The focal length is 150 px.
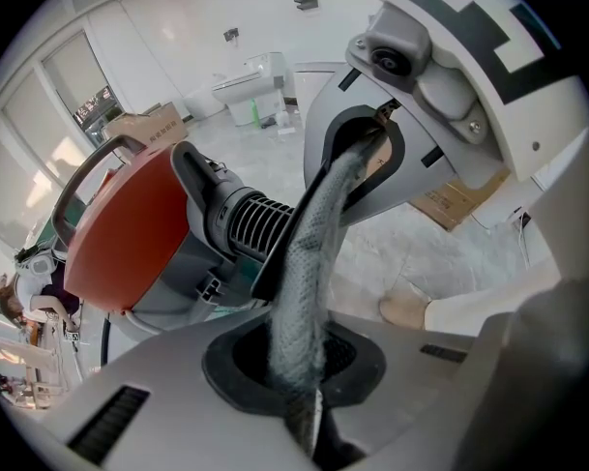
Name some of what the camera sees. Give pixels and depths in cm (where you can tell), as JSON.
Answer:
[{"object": "black ribbed connector", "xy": [255, 220], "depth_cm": 10.7}, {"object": "grey carry handle", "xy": [96, 162]}]

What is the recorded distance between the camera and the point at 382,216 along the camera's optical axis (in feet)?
1.81

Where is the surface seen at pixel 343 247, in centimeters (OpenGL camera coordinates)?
(17.5, -4.1, -50.3)

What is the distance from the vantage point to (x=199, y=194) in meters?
0.09

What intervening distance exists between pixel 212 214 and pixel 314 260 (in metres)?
0.08

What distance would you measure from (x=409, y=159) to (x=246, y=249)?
0.462 feet

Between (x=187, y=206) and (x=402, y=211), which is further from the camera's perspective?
(x=402, y=211)

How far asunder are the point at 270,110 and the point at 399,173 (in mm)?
1692

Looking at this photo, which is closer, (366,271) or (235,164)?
(366,271)

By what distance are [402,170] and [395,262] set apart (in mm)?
480

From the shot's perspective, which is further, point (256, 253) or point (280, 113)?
point (280, 113)

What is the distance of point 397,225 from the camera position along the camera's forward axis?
0.52 metres

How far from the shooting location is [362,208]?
0.11 meters

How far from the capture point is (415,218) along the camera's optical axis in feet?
1.75

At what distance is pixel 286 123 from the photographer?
1.05m

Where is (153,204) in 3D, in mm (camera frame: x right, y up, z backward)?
(-102, 22, -78)

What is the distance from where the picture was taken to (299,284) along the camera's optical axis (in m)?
0.09

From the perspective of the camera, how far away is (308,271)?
0.281 ft
